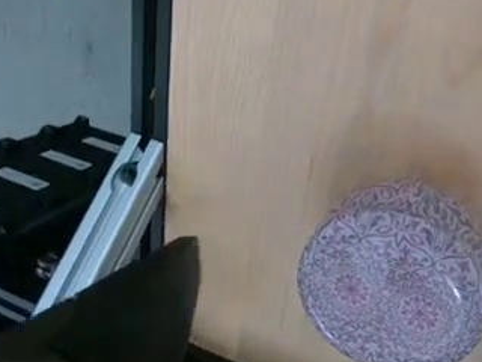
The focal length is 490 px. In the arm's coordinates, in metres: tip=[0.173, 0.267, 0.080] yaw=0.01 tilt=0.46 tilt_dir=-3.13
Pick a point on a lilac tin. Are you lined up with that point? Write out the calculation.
Lilac tin: at (393, 276)
Going straight down, the gripper lands at: (417, 156)
Gap right in the picture ≈ 0.004 m
Gap up in the picture ≈ -0.027 m
Picture right, in the arm's axes = (cos(yaw), sin(yaw)) = (cos(0.01), sin(0.01)) = (1.000, 0.010)
Picture up, in the arm's axes = (-sin(yaw), cos(yaw)) = (-0.010, 1.000)
Move = gap right × picture right + gap up × picture up = 0.004 × (1.000, 0.010) + (-0.027) × (-0.010, 1.000) = (0.004, -0.027) m
Goal = tip + move = (0.173, 0.267) + (0.004, -0.027) = (0.177, 0.240) m
Distance to move = √(0.004² + (-0.027)²) = 0.027 m
Lined up (within 0.02 m)? 0.027 ≥ 0.02, so no
